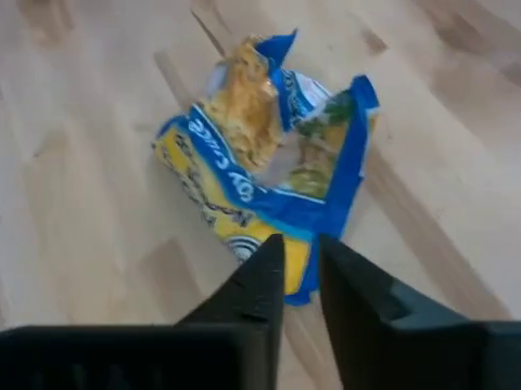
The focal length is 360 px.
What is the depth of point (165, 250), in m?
0.221
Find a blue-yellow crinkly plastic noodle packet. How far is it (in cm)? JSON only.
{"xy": [267, 113], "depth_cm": 16.8}
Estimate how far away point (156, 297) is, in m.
0.215
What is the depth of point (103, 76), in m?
0.266
